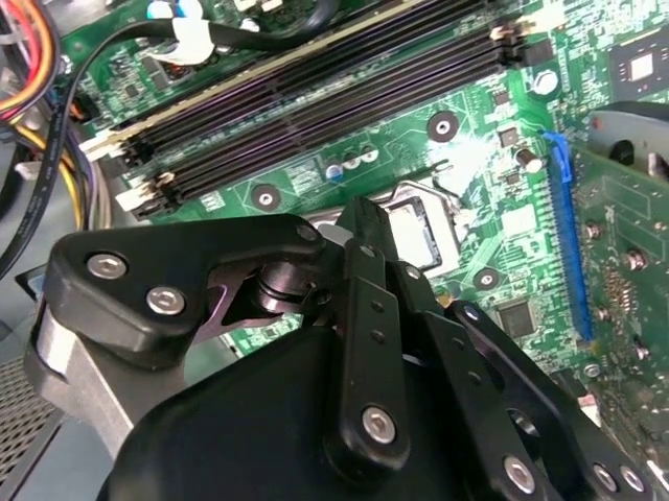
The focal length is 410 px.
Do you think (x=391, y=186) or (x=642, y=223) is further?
(x=391, y=186)

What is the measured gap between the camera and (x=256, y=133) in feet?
0.504

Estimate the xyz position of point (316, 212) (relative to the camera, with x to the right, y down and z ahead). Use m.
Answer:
(-0.007, -0.015, 0.173)

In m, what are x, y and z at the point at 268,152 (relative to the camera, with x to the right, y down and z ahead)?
(-0.025, -0.036, 0.157)

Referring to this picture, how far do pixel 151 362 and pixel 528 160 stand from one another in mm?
144

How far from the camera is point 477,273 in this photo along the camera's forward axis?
190 mm

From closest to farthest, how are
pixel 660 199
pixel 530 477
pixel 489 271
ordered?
pixel 530 477 → pixel 660 199 → pixel 489 271

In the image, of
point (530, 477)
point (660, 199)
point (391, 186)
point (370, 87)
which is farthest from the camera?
point (391, 186)

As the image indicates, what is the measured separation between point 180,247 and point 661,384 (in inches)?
6.63

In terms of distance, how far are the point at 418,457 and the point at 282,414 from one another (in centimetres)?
2.4

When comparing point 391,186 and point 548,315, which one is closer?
point 391,186

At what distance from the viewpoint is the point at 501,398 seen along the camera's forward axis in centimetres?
8.3

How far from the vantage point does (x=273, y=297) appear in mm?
112

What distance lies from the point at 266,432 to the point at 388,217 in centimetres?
10.8

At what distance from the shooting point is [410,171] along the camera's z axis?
166 millimetres

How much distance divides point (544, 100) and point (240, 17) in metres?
0.114

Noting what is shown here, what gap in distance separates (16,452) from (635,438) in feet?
0.797

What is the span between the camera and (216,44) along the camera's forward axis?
129 millimetres

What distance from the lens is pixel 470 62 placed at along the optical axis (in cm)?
14.2

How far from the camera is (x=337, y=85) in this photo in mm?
148

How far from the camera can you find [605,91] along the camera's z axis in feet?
0.499

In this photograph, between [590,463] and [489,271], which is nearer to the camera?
[590,463]

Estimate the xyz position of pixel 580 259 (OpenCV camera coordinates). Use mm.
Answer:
(104, 5, 173)
